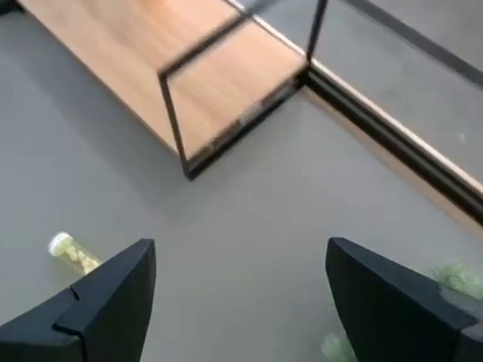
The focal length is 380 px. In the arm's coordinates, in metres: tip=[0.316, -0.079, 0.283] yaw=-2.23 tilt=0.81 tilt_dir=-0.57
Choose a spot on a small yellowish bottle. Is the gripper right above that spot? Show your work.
Small yellowish bottle: pixel (63, 248)
Spot straight below the gripper: (254, 340)
Error right in the picture: about -0.199 m
Error up in the picture: about 0.091 m
Picture right, in the arm's axes = (cos(yaw), sin(yaw)) = (cos(-2.23), sin(-2.23)) = (-0.612, -0.790)
Picture up, in the arm's axes = (-sin(yaw), cos(yaw)) = (0.790, -0.612)
Move = error right * picture right + error up * picture up = -0.199 * (-0.612, -0.790) + 0.091 * (0.790, -0.612) = (0.194, 0.102) m
Target = tip + move = (0.316, -0.079) + (0.194, 0.102) = (0.510, 0.023) m
Distance to move = sqrt(0.194^2 + 0.102^2) = 0.219 m
Lined up (within 0.02 m)? 0.219 >= 0.02, so no
